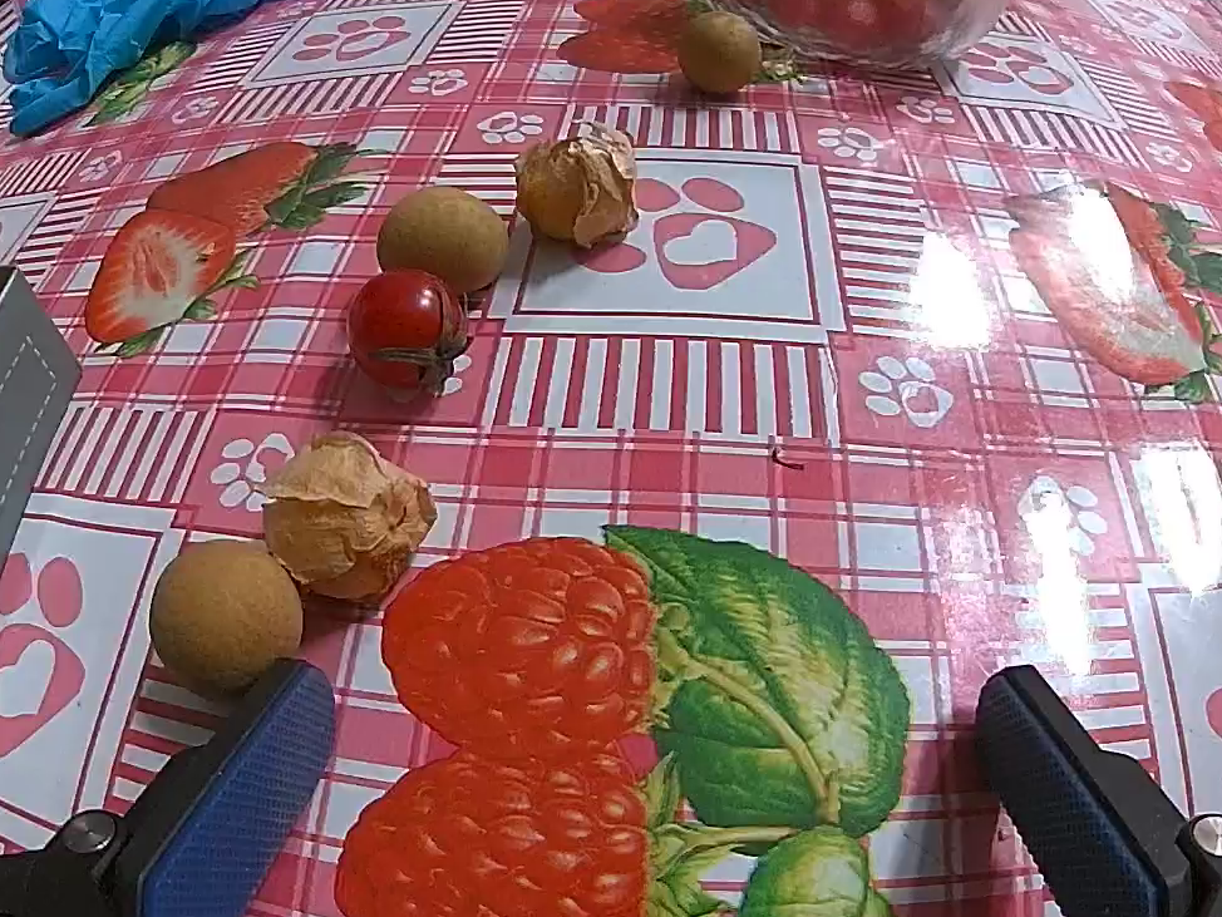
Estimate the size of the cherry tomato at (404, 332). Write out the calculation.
True size ≈ 2.3 cm
Edge pixels: (375, 380), (437, 279)
Size in pixels = √((437 - 375)² + (380 - 279)²) = 119 px
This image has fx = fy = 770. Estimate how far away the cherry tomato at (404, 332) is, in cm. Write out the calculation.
Depth = focal length · true size / size in pixels = 770 · 2.3 / 119 = 14.9 cm
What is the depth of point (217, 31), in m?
0.278
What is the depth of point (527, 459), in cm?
14.1
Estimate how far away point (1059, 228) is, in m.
0.188
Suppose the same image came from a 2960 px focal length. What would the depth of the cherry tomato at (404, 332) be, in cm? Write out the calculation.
Depth = focal length · true size / size in pixels = 2960 · 2.3 / 119 = 57.2 cm
